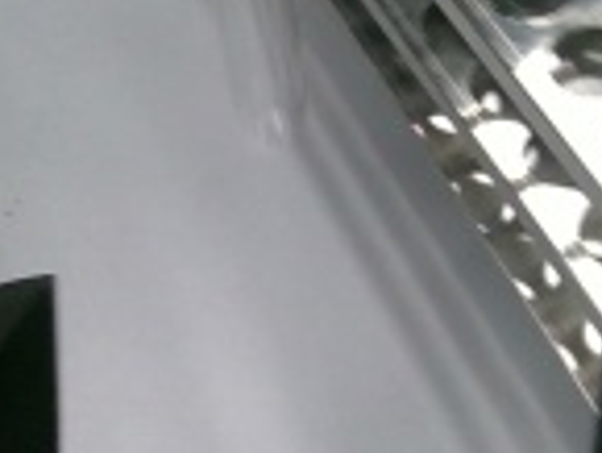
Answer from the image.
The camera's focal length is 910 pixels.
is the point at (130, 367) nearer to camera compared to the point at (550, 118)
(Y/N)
N
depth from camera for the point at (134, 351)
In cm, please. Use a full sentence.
Relative to the camera, the point at (134, 351) sits at a depth of 23.8 cm.
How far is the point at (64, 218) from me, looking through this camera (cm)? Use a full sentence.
The point at (64, 218) sits 26.0 cm from the camera.
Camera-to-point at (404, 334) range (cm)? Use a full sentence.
The distance between the lens and the point at (404, 334) is 23.6 cm.
